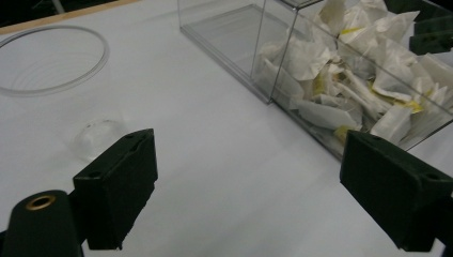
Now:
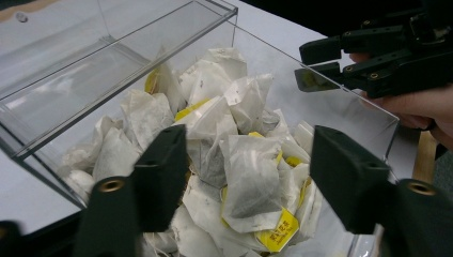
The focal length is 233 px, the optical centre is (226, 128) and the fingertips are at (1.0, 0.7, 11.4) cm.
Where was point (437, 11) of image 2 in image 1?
out of view
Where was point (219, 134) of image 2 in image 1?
[370, 46]
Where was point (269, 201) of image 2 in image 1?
[405, 87]
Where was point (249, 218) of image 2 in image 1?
[391, 92]
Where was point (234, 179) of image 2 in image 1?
[385, 65]
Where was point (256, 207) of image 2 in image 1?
[397, 87]
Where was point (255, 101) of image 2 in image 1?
[400, 29]
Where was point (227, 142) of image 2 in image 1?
[383, 44]
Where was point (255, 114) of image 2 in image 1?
[396, 39]
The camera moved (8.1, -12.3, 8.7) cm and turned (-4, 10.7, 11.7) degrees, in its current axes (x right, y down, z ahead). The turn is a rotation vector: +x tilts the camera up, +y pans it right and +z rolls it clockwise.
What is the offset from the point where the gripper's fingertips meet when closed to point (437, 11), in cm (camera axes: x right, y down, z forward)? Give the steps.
Same point in image 1: out of view, so can't triangulate
Depth ~ 16.6 cm
Right of the camera = (x - centre x) * depth / focal length = (437 - 226) * 16.6 / 233 = 15.0 cm
Down from the camera = (y - centre y) * depth / focal length = (11 - 128) * 16.6 / 233 = -8.3 cm
Offset = (right, down, depth) - fingertips = (15.0, -8.3, 16.6) - (1.0, 0.7, 11.4) = (14.0, -9.0, 5.2) cm
Would the fingertips close on that exact spot? no
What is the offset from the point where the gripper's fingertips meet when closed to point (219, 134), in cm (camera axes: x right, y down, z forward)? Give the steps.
Same point in image 1: (370, 46)
Lens distortion: small
With the camera's turn undone = (370, 46) rotated by (4, -10.7, -11.7) degrees = (300, 13)
Parallax in y = 13 - 134 = -121 px
Pixels from centre = 13 - 128 = -115 px
Depth = (focal length * move down - pixels from centre * move ahead) / parallax = (233 * (-12.3) - (-115) * 8.7) / (-121) = (-2865.9 - (-1000.5)) / (-121) = -1865.4 / (-121) = 15.4 cm
Right of the camera = (x - centre x) * depth / focal length = (219 - 226) * 15.4 / 233 = -0.5 cm
Down from the camera = (y - centre y) * depth / focal length = (134 - 128) * 15.4 / 233 = 0.4 cm
Offset = (right, down, depth) - fingertips = (-0.5, 0.4, 15.4) - (1.0, 0.7, 11.4) = (-1.5, -0.3, 4.0) cm
Would the fingertips close on that exact spot? no
